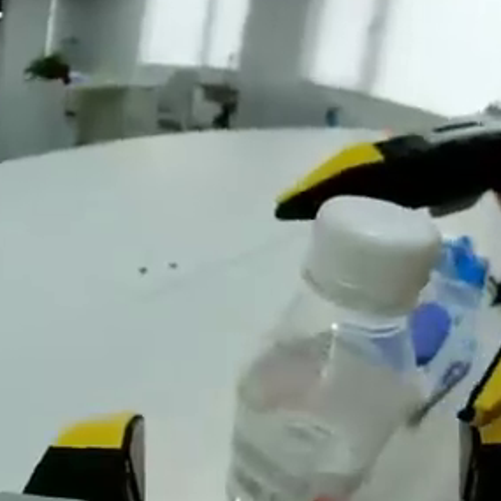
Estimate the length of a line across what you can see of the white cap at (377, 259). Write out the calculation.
Actual size ≈ 3.0 cm
Opposite edges: (311, 240), (430, 274)
Size in the image = √((430 - 311)² + (274 - 240)²) = 124 px
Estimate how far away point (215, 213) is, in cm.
52.8
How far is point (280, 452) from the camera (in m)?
0.104
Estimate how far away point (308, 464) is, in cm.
10.2
